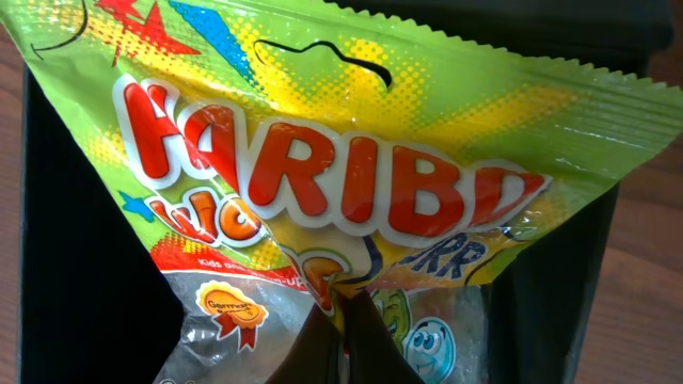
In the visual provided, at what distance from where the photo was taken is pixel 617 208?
0.17 m

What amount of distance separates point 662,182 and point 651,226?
0.070 ft

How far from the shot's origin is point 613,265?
0.17m

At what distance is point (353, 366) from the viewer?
59 mm

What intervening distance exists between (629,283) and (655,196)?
4.4cm

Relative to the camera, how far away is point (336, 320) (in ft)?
0.25

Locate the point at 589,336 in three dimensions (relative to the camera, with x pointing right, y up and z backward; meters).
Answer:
(0.129, -0.075, -0.176)

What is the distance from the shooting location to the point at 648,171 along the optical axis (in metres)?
0.16

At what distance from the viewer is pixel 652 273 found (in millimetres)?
167

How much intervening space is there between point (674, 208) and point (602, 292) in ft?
0.17

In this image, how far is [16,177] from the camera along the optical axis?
0.22 metres

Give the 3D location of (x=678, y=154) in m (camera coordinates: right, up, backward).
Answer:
(0.159, 0.017, -0.160)

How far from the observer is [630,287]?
6.68 inches

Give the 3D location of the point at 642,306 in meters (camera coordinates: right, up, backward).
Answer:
(0.151, -0.058, -0.170)

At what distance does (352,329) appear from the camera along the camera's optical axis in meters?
0.07
